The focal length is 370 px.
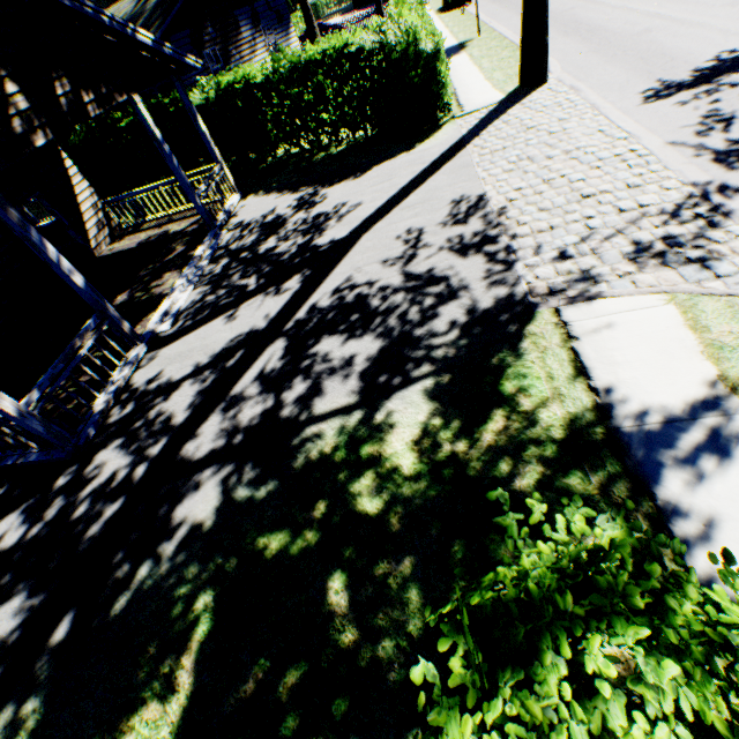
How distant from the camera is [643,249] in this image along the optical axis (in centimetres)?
573

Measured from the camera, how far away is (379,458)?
4.68 m

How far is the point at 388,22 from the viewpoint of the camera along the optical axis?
1038 centimetres

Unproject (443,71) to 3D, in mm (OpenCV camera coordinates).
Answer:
(2285, -9157, 11336)

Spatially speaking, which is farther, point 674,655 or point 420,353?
point 420,353

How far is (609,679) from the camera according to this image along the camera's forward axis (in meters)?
2.86

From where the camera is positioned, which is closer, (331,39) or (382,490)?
(382,490)

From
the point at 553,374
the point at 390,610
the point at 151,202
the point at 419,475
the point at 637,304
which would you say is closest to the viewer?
the point at 390,610

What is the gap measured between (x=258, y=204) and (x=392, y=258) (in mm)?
6734

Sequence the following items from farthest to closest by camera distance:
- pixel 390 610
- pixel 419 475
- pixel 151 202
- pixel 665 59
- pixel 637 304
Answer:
pixel 151 202, pixel 665 59, pixel 637 304, pixel 419 475, pixel 390 610

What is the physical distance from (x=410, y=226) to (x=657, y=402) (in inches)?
237

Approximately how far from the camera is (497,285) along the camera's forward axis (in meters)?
6.23

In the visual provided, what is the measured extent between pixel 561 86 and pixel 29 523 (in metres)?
16.8

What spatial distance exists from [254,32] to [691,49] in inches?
859

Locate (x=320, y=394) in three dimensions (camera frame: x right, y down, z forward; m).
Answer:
(-0.76, 0.38, 5.70)

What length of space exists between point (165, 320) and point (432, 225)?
637cm

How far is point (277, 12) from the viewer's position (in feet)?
73.8

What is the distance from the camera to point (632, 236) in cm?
601

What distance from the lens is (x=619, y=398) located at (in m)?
4.21

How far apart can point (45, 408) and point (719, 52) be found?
1855cm

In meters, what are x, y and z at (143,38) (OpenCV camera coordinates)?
(-5.28, -7.74, 8.65)

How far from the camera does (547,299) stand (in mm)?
5664

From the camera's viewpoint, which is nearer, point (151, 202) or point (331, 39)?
point (331, 39)
